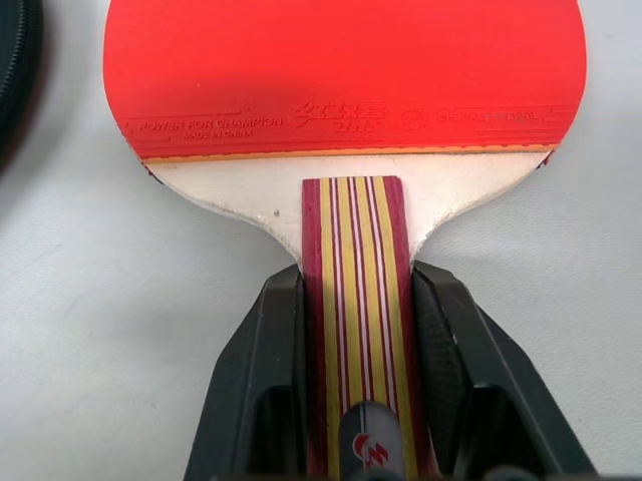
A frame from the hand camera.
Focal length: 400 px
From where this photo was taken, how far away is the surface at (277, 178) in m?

0.101

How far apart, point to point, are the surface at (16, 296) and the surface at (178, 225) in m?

0.047

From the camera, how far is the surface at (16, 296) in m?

0.107

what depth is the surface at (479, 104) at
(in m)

0.107

